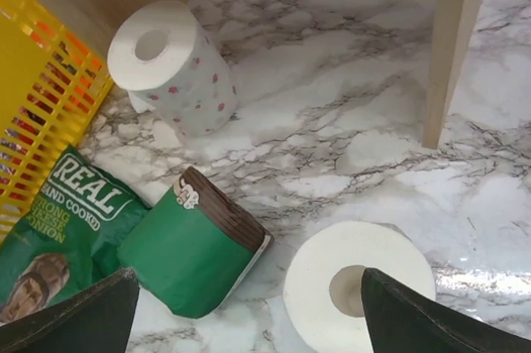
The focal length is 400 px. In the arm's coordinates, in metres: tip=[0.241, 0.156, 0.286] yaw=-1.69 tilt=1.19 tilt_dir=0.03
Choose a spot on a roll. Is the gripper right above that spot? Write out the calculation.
Roll: at (322, 293)
Where the gripper would land: (328, 312)
Gap right in the image ≈ -0.004 m
Gap up in the image ≈ 0.015 m
Image right, in the arm's axes = (cos(yaw), sin(yaw)) = (cos(-1.69), sin(-1.69)) = (-0.119, -0.993)
Image up, in the arm's axes = (-sin(yaw), cos(yaw)) = (0.993, -0.119)
Move = gap right × image right + gap up × image up = -0.004 × (-0.119, -0.993) + 0.015 × (0.993, -0.119) = (0.015, 0.002) m
Target = tip + move = (0.241, 0.156) + (0.015, 0.002) = (0.256, 0.158) m
Distance to move = √(0.015² + 0.002²) = 0.015 m
Lined up (within 0.02 m)? 0.015 < 0.02, so yes
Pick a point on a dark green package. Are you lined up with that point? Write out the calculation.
Dark green package: at (60, 250)
Where the gripper would land: (328, 312)
Gap right in the image ≈ -0.341 m
Gap up in the image ≈ 0.093 m
Image right, in the arm's axes = (cos(yaw), sin(yaw)) = (cos(-1.69), sin(-1.69)) = (-0.119, -0.993)
Image up, in the arm's axes = (-sin(yaw), cos(yaw)) = (0.993, -0.119)
Move = gap right × image right + gap up × image up = -0.341 × (-0.119, -0.993) + 0.093 × (0.993, -0.119) = (0.133, 0.328) m
Target = tip + move = (0.241, 0.156) + (0.133, 0.328) = (0.374, 0.484) m
Distance to move = √(0.133² + 0.328²) = 0.354 m
Lined up (within 0.02 m)? 0.354 ≥ 0.02, so no
